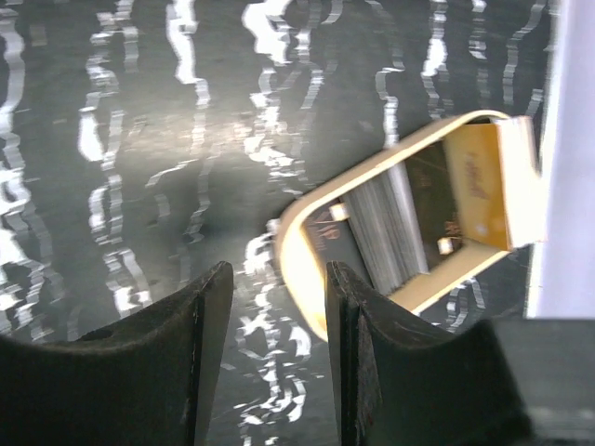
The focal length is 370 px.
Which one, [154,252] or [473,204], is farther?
[473,204]

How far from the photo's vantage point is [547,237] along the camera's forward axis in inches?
13.99

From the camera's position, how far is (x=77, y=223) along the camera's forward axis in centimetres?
22.0

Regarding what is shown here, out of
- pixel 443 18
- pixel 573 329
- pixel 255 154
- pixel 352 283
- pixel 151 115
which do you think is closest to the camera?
pixel 573 329

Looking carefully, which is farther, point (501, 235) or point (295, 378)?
point (295, 378)

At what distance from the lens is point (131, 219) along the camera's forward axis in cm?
22.8

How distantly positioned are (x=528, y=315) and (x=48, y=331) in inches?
15.09

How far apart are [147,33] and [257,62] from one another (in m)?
0.067

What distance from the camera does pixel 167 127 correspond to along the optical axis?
225mm

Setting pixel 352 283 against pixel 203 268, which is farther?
pixel 203 268

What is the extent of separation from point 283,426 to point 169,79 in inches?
10.25

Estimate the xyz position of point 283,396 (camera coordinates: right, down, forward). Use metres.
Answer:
(-0.011, 0.129, 0.277)

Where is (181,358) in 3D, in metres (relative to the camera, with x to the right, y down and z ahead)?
(-0.025, 0.028, 0.078)

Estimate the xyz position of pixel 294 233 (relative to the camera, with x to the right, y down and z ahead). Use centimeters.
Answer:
(-0.3, 0.5, 24.5)

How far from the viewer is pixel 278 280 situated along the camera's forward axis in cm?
26.0

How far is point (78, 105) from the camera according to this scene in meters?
0.210

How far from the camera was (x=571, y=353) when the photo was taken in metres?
0.032

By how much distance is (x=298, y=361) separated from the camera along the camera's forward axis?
276 mm

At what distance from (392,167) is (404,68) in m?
0.080

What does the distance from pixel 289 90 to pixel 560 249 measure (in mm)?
298

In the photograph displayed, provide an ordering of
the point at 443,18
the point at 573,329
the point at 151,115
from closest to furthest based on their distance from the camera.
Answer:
the point at 573,329 < the point at 151,115 < the point at 443,18

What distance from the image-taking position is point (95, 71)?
21.0cm

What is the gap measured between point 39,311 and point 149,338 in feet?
0.673
